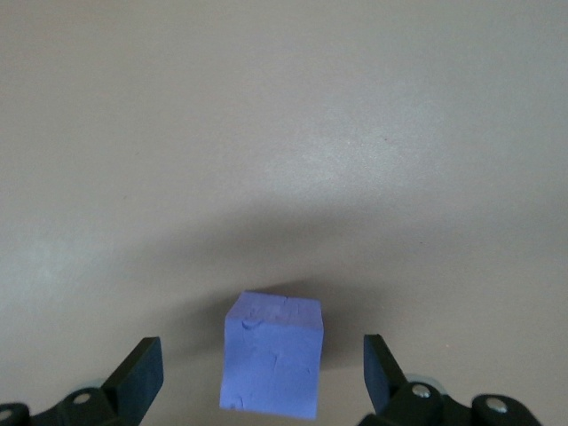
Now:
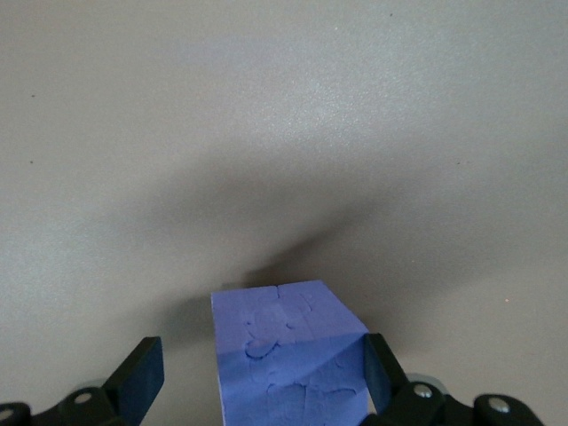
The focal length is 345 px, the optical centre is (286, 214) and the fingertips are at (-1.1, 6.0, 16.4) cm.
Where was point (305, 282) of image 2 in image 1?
[307, 299]
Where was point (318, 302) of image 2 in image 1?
[305, 310]
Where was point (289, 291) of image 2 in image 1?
[292, 301]
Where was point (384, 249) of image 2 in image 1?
[367, 280]
